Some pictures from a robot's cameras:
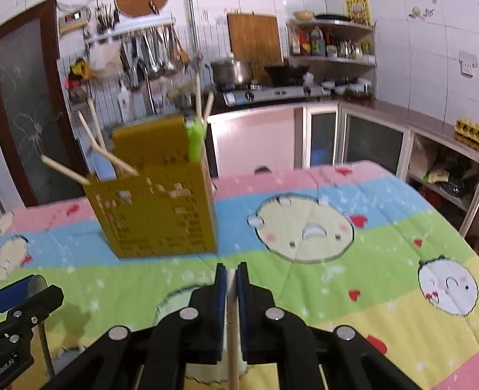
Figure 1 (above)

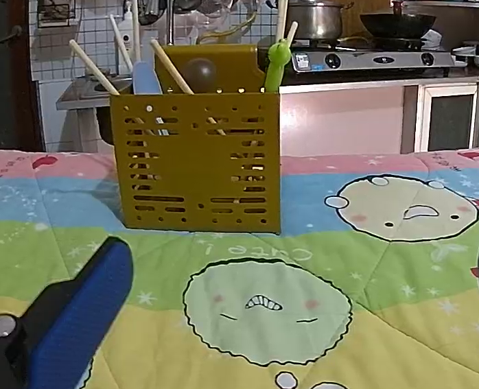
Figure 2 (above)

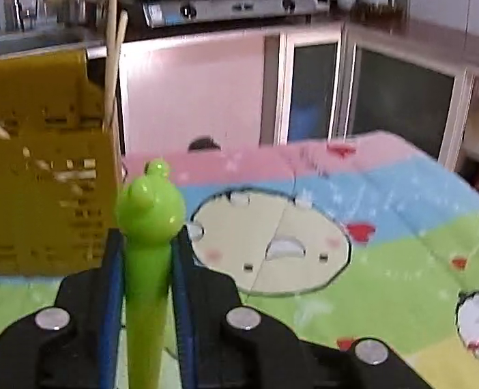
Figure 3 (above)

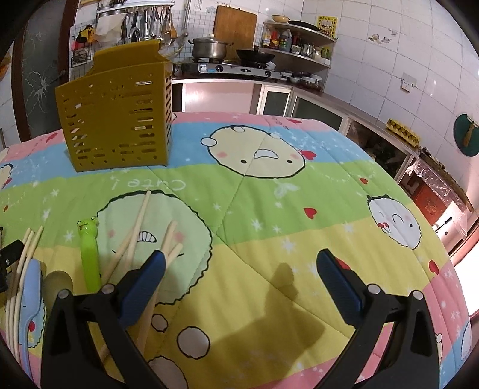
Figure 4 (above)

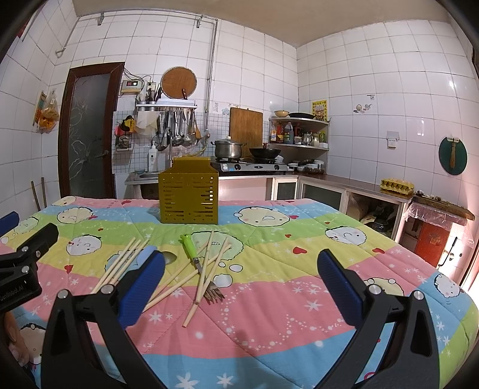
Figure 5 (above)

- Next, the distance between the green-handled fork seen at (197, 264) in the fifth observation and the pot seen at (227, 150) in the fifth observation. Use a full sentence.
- As the crow flies, the green-handled fork seen at (197, 264) in the fifth observation to the pot seen at (227, 150) in the fifth observation is 1.372 metres.
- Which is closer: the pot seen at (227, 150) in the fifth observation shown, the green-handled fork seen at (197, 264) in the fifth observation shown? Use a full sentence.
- From the camera's viewpoint, the closer of the pot seen at (227, 150) in the fifth observation shown and the green-handled fork seen at (197, 264) in the fifth observation shown is the green-handled fork.
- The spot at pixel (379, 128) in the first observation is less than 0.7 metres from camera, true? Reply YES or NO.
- NO
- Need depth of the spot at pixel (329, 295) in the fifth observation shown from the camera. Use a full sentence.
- The spot at pixel (329, 295) in the fifth observation shown lies at roughly 0.204 metres from the camera.
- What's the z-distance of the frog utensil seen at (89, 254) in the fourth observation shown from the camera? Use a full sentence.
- Seen from the camera, the frog utensil seen at (89, 254) in the fourth observation shown lies at a depth of 0.102 metres.
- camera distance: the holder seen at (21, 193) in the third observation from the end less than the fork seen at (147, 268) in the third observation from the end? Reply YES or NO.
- NO
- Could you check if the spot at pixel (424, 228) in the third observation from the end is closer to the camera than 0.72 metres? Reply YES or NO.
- YES
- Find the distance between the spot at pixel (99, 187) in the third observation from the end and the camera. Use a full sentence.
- From where the picture was taken, the spot at pixel (99, 187) in the third observation from the end is about 0.285 metres away.
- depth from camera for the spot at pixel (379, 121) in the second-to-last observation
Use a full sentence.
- The depth of the spot at pixel (379, 121) in the second-to-last observation is 1.191 metres.
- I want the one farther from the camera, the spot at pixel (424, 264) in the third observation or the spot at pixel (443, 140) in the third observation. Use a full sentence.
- Of the spot at pixel (424, 264) in the third observation and the spot at pixel (443, 140) in the third observation, the camera is farther from the spot at pixel (443, 140) in the third observation.
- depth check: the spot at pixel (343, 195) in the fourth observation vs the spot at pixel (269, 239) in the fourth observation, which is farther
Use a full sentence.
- Between the spot at pixel (269, 239) in the fourth observation and the spot at pixel (343, 195) in the fourth observation, the one that lies farther from the camera is the spot at pixel (343, 195) in the fourth observation.
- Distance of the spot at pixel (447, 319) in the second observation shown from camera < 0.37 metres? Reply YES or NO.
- YES
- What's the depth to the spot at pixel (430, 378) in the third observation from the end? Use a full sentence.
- The depth of the spot at pixel (430, 378) in the third observation from the end is 0.242 metres.
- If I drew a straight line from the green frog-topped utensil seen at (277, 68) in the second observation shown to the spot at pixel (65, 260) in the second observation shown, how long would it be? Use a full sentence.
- The distance separating the green frog-topped utensil seen at (277, 68) in the second observation shown and the spot at pixel (65, 260) in the second observation shown is roughly 0.243 metres.
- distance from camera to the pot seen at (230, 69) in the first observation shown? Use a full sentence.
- The depth of the pot seen at (230, 69) in the first observation shown is 1.179 metres.
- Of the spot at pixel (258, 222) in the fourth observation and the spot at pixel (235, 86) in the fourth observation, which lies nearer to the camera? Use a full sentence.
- Checking the spot at pixel (258, 222) in the fourth observation against the spot at pixel (235, 86) in the fourth observation, the one with less depth is the spot at pixel (258, 222) in the fourth observation.
